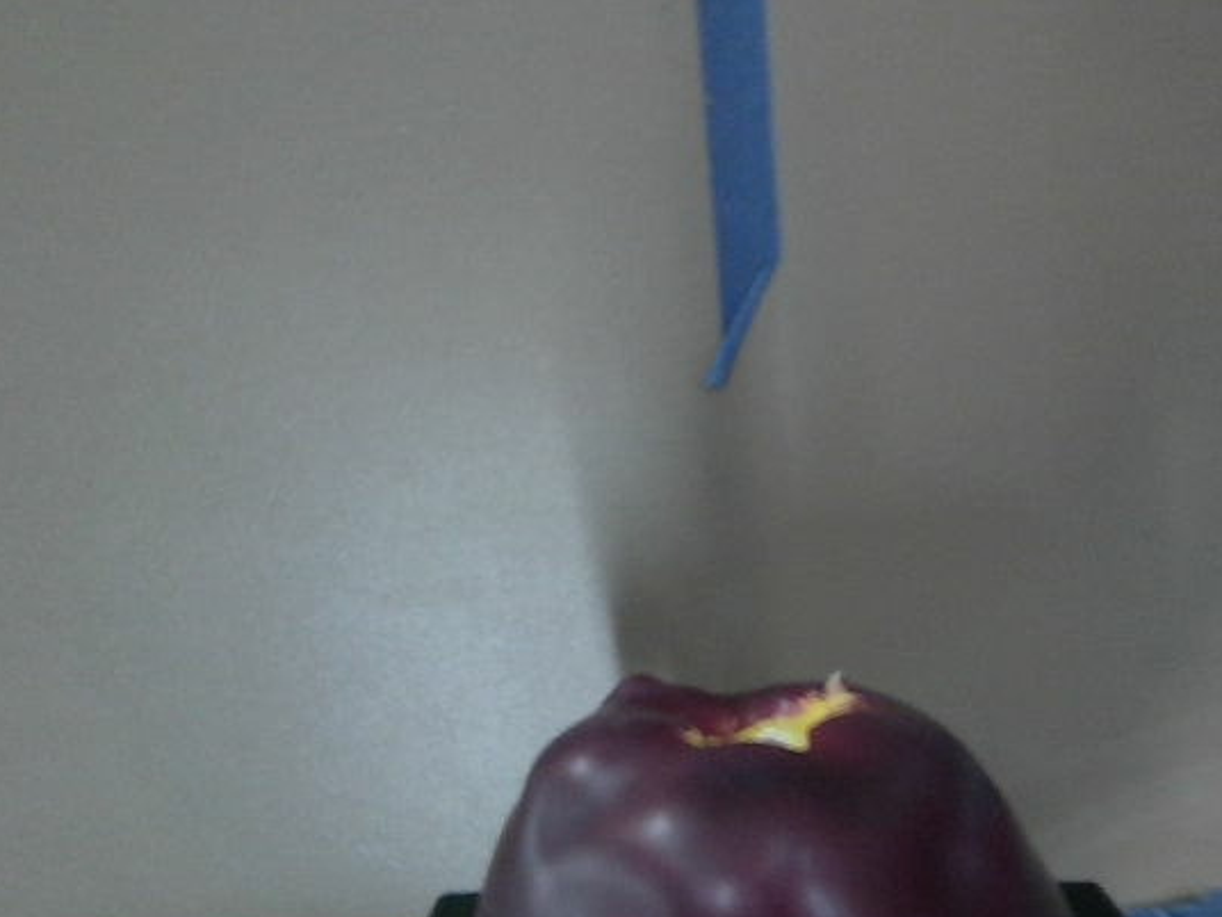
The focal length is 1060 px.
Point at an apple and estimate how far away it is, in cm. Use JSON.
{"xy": [778, 886], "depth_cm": 14.0}
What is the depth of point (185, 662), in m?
0.189
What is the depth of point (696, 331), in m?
0.164
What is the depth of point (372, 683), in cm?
18.6
